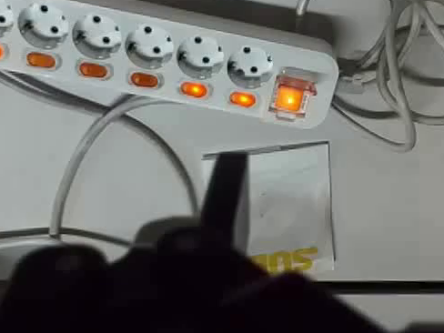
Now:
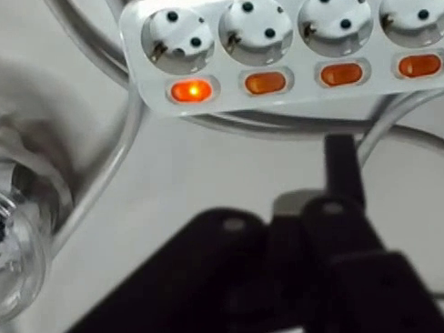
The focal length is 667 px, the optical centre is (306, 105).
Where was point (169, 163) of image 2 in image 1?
out of view
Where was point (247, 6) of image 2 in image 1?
[43, 8]
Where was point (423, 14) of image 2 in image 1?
[156, 49]
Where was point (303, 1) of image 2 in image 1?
[80, 17]
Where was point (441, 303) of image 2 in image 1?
[129, 249]
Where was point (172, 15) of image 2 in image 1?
out of view
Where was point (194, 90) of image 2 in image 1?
out of view
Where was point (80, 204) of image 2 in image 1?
out of view
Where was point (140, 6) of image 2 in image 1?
out of view
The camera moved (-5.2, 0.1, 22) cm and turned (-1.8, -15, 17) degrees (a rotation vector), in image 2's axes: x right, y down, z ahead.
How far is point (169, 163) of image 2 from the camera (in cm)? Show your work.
Match in image 1: out of view, so can't triangulate
Estimated depth ≈ 43.0 cm
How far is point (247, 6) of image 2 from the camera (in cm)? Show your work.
Match in image 1: (43, 8)
Lens distortion: small
With the camera's turn undone = (43, 8) rotated by (1.8, 15, -17) degrees = (209, 45)
Disparity in y = 45 − 6 = 39 px
Pixels from centre = 45 − 105 = -60 px
Depth = (focal length × move down − pixels from centre × move ahead) / disparity = (667 × 0.1 − (-60) × 22) / 39 = (66.7 − (-1320)) / 39 = 1386.7 / 39 = 35.6 cm
